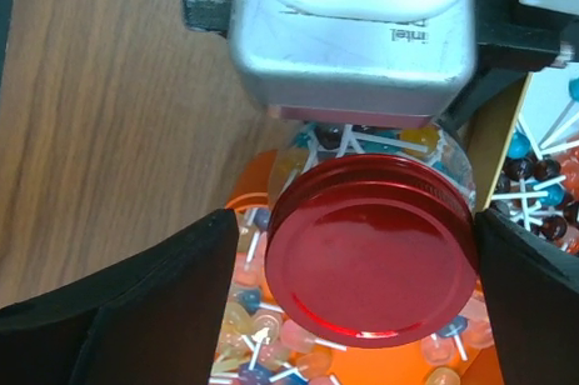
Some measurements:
the red lid aperture needed: 0.055 meters
the red lid depth value: 0.131 meters
